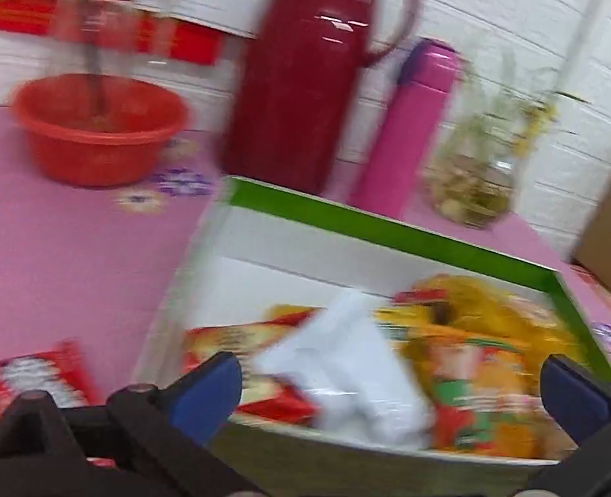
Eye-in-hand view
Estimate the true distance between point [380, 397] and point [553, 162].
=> approx. 62.7 cm
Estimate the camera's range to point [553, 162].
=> approx. 70.1 cm
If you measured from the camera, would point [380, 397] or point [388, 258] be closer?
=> point [380, 397]
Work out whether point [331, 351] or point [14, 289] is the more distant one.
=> point [14, 289]
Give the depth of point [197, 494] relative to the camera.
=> approx. 6.5 cm
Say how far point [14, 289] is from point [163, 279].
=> approx. 10.9 cm
